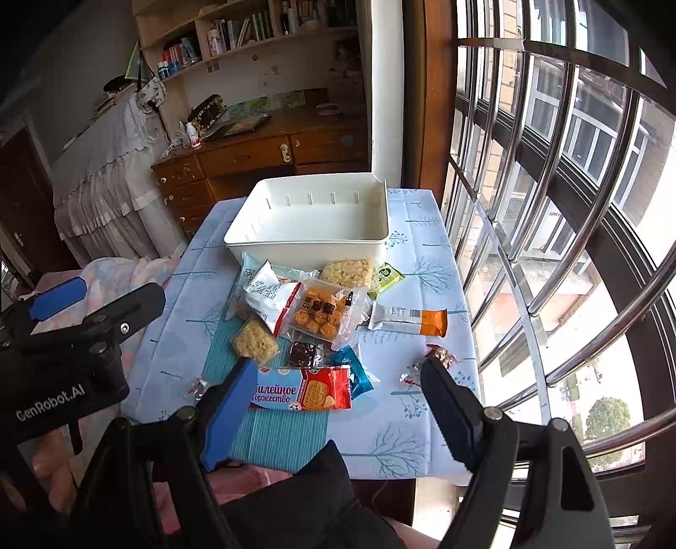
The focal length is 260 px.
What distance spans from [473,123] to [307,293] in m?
0.585

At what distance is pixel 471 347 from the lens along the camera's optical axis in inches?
14.86

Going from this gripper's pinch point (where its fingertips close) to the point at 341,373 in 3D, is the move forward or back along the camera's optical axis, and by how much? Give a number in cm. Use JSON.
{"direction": "forward", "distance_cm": 20.1}

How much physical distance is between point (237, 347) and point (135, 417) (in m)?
0.273

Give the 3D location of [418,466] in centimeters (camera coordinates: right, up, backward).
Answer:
(10.8, -23.9, -28.1)

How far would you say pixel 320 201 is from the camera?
2.090 feet

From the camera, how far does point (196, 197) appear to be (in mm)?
1218

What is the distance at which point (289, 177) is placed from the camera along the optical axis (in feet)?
1.927

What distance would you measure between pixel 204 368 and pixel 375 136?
2.577 feet

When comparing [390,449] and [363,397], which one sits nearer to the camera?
[390,449]

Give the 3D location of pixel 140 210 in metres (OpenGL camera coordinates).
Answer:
(-1.171, 0.476, -1.143)

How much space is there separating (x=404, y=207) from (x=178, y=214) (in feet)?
4.545

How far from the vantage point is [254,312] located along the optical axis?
40.4cm

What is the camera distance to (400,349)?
1.285 feet

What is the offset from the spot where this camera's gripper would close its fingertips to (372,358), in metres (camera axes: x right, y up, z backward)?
(0.051, -0.068, -0.258)

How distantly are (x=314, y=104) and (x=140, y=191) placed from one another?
3.753ft

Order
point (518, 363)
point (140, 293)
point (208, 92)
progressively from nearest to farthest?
point (140, 293) → point (518, 363) → point (208, 92)

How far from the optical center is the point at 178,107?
3.558 feet

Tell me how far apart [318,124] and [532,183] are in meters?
0.899

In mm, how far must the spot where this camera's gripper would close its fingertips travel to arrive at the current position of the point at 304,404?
222

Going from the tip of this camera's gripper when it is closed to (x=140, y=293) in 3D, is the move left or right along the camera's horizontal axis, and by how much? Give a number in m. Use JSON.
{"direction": "left", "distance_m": 0.095}

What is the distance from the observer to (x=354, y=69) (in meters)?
0.979

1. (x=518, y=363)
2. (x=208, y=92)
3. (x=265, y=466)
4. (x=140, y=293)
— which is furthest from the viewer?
(x=208, y=92)

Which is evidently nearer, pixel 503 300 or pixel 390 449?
pixel 390 449

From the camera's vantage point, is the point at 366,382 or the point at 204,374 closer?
the point at 366,382

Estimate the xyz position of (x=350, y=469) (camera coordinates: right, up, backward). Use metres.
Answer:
(0.016, -0.242, -0.289)

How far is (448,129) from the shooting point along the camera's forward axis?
624mm
